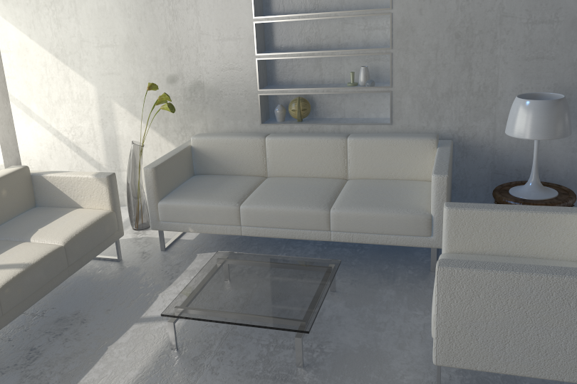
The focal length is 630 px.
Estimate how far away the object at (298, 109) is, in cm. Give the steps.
Edge pixels: (307, 100), (291, 116)
Physical size ≈ 16.6 cm
Size in pixels = sqrt((307 - 291)^2 + (116 - 100)^2) = 23 px
Depth = focal length * physical size / size in pixels = 630 * 16.6 / 23 = 454.7 cm
